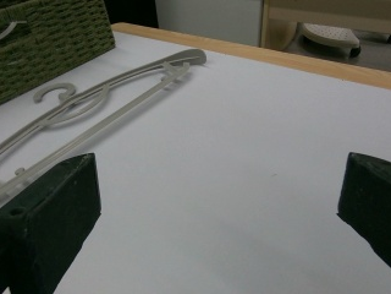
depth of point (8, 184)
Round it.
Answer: 27 cm.
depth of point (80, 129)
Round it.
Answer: 35 cm.
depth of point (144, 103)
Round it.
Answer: 38 cm.
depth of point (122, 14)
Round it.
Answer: 151 cm.
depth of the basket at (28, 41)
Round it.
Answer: 42 cm.
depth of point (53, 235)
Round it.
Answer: 7 cm.
